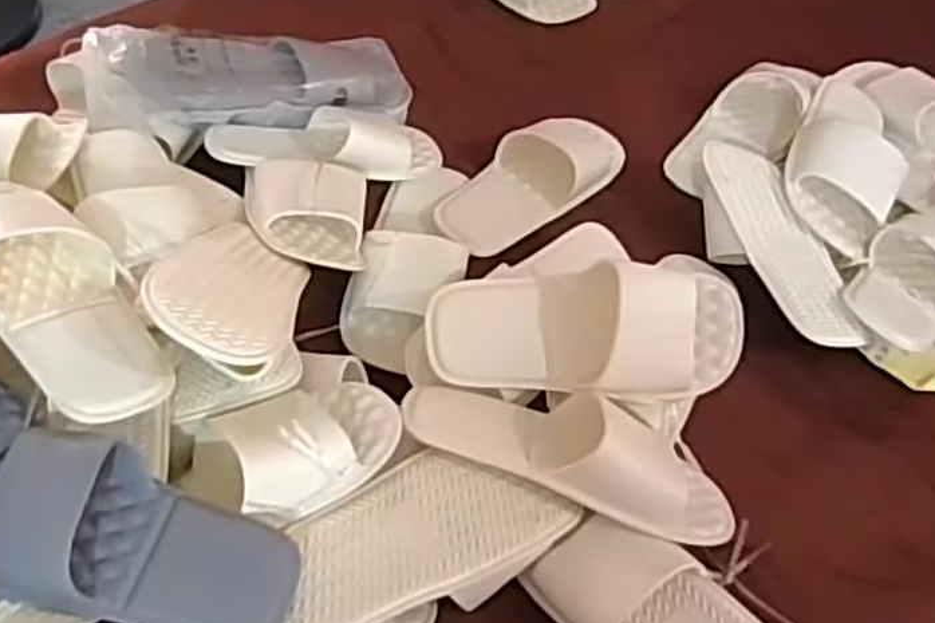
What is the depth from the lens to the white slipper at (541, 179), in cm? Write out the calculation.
Edges: (441, 234), (604, 129)
Physical size parallel to the image plane: about 19.3 cm
Size in the image = sqrt((604 - 441)^2 + (234 - 129)^2) = 194 px
Focal length: about 910 px
Distance from the camera = focal length * physical size / size in the image = 910 * 19.3 / 194 = 90.5 cm
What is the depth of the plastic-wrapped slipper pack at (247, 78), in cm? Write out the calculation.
Edges: (84, 78), (413, 94)
Physical size parallel to the image plane: about 34.3 cm
Size in the image = sqrt((413 - 84)^2 + (94 - 78)^2) = 329 px
Distance from the camera = focal length * physical size / size in the image = 910 * 34.3 / 329 = 94.9 cm
